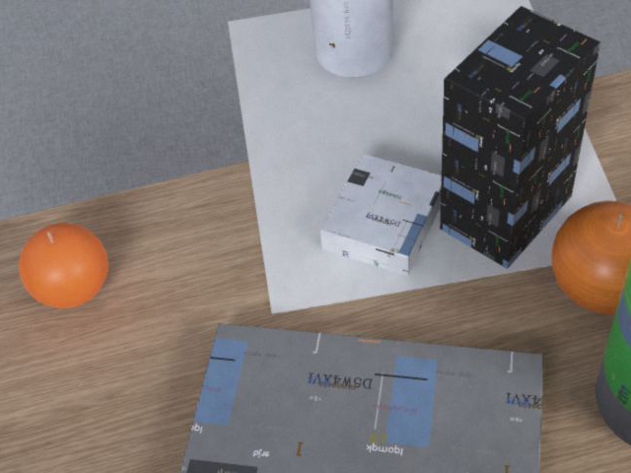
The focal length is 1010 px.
Can you estimate how far the point at (624, 63) is from the box at (383, 214)? Use a full sentence.
The segment joining the box at (383, 214) and the point at (624, 63) has a length of 117.1 centimeters.
Straight-line distance, the point at (219, 465) to the point at (407, 162)? Use a full sentence.
The distance separating the point at (219, 465) and the point at (407, 162) is roughly 31.2 centimeters.
From the camera, how far is the box at (383, 214)? Use a full sentence.
The box at (383, 214) appears at a camera distance of 78.4 centimeters.
From the camera's point of view, is the point at (264, 167) more than 200 centimeters away? Answer yes or no.
no
